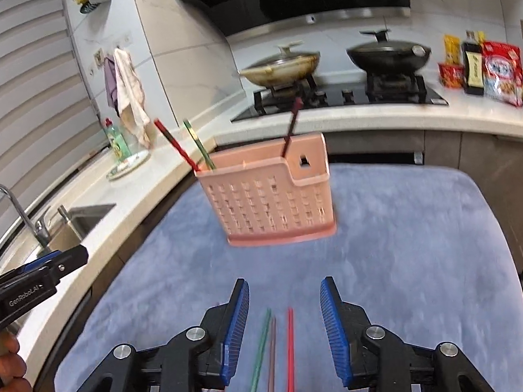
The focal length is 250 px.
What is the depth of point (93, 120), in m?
0.849
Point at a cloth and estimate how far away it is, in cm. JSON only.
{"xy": [131, 96], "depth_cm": 72.6}
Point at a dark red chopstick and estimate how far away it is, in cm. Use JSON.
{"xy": [162, 128], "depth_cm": 30.2}
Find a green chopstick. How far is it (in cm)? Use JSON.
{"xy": [254, 378], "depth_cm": 24.6}
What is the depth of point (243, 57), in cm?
110.4
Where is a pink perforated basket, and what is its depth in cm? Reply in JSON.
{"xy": [265, 198], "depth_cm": 35.7}
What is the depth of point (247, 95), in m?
1.247
